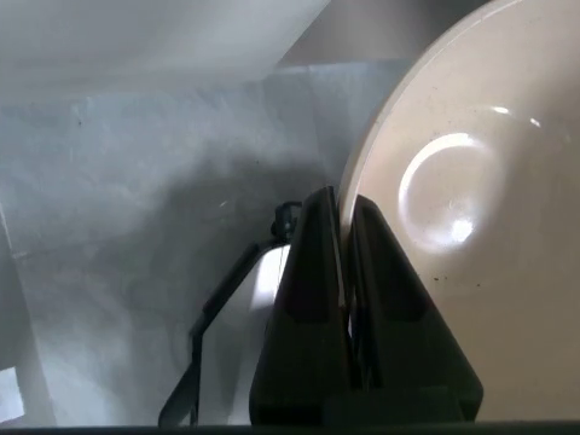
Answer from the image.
The range from the camera to pixel (x=462, y=106) is 14.5 centimeters.
Pixel (x=417, y=224) lies at roughly 16.1 centimeters from the camera.
A string stretched from pixel (x=241, y=314) to pixel (x=496, y=158) would measure 38.2 centimeters.
